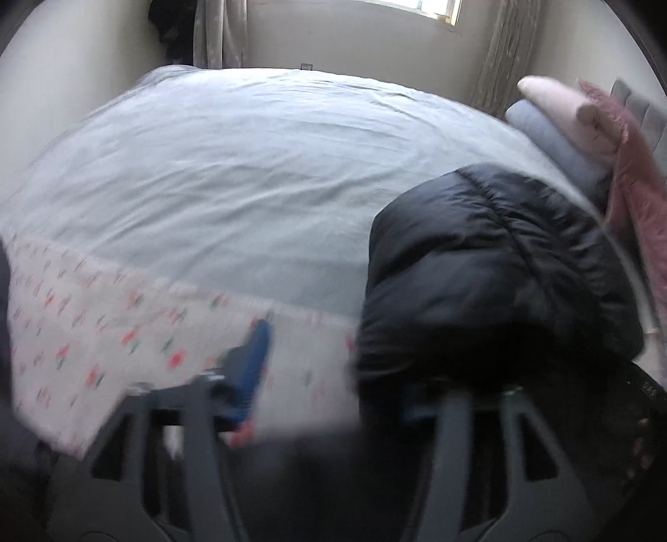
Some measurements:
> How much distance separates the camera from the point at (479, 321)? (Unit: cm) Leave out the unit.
7.0
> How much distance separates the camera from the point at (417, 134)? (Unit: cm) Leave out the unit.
43.0
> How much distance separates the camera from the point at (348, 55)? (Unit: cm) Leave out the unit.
136.2
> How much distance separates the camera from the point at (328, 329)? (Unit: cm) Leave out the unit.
17.2
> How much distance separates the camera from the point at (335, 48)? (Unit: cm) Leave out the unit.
132.6
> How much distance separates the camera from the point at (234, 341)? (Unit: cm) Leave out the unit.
15.5
